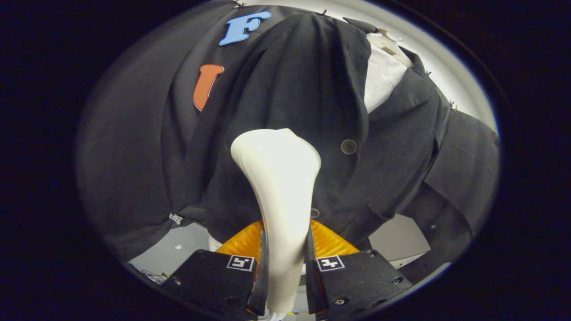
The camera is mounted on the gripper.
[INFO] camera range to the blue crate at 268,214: No blue crate visible
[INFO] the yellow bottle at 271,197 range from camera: Not found
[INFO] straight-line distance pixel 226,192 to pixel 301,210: 5.0 inches
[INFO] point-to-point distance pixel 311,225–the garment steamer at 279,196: 1.8 inches
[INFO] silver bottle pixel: Not in view
